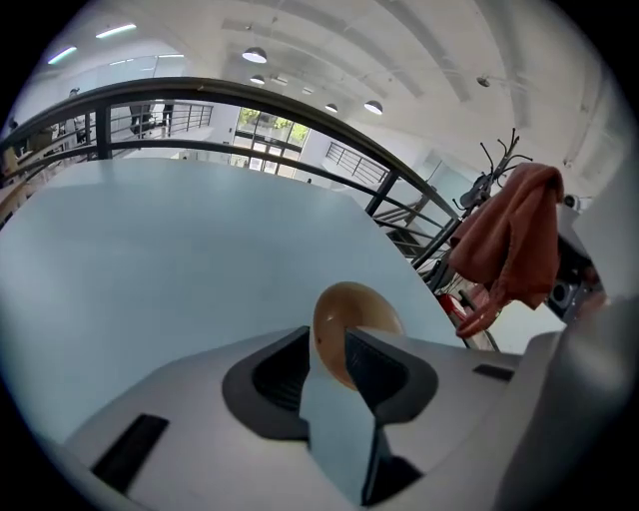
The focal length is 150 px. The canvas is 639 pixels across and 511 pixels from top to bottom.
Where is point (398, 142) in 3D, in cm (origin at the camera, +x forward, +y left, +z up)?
(372.1, -238.7, 345.5)

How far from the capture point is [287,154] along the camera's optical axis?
6538mm

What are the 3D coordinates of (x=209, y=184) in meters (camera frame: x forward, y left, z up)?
(0.306, 0.283, 0.175)

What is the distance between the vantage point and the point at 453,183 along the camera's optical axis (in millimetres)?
3674

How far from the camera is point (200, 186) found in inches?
11.26

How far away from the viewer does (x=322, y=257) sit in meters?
0.285

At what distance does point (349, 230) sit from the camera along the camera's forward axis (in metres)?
0.414

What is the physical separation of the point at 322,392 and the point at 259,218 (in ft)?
1.002

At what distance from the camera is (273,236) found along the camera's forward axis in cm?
27.3

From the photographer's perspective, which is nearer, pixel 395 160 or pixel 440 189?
pixel 395 160

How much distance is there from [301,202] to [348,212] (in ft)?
0.588

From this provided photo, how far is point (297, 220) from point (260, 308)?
228 mm

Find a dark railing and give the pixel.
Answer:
(249, 97)

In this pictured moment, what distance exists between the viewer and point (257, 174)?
0.450 m

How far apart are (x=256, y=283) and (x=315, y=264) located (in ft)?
0.351

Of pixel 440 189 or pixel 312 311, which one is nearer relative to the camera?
pixel 312 311

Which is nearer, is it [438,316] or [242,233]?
[242,233]

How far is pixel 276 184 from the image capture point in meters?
0.444

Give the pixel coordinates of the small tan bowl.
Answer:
(352,309)
